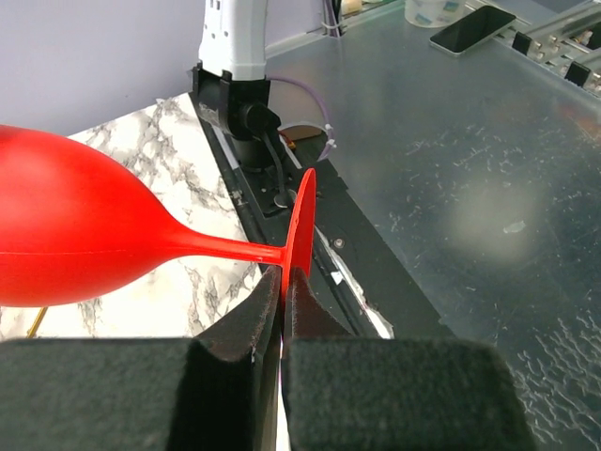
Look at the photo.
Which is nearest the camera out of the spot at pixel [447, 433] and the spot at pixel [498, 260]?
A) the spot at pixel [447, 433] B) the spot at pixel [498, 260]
A
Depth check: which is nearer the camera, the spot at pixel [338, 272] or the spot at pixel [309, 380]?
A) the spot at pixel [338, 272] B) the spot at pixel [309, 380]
B
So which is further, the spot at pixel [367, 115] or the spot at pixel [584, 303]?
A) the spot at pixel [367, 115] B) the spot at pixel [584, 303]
A
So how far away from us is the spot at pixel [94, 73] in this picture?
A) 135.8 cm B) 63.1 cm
B
